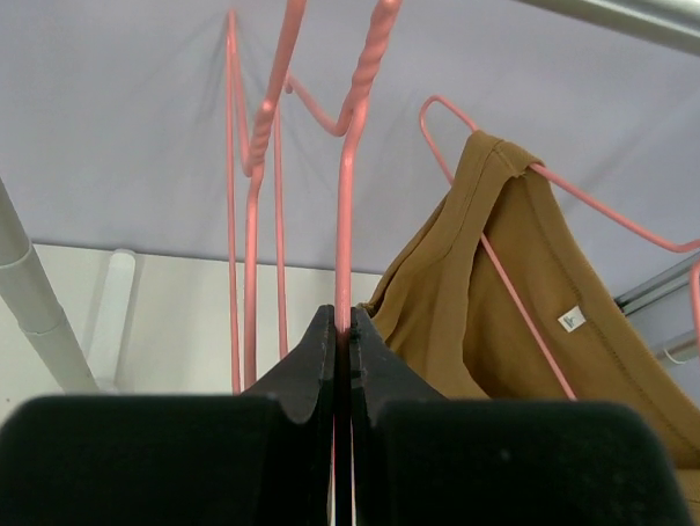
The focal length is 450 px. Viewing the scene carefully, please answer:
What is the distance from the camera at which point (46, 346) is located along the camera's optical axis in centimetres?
28.6

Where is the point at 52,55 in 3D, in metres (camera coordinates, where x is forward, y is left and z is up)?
(0.335, 0.222, 0.155)

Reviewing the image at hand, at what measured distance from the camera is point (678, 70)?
0.384 m

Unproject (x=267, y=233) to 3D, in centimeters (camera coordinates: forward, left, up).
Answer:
(56.4, 10.2, 3.7)

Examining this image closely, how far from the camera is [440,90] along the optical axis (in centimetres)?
38.8

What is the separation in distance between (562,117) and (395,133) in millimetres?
161

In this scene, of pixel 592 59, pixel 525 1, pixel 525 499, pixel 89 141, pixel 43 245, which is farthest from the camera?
pixel 43 245

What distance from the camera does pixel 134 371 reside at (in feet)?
1.667

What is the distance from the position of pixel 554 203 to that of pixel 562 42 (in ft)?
0.532

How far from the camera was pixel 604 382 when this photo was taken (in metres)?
0.275

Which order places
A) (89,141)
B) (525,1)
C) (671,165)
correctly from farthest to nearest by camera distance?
(671,165)
(89,141)
(525,1)

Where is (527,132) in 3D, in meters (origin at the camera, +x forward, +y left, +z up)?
(0.439, -0.174, 0.128)

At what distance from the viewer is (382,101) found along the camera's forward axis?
15.52 inches

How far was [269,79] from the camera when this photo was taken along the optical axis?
0.366m

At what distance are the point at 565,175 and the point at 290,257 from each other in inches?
13.97

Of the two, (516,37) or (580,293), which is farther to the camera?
(516,37)

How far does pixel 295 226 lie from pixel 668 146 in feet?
1.380

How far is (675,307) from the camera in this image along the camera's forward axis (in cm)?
73.2

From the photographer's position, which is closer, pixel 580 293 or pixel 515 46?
pixel 580 293

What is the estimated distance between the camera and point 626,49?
363 mm

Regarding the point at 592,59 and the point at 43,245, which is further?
the point at 43,245

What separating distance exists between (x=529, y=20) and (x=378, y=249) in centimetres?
33.9

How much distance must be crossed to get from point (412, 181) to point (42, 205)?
0.405 m
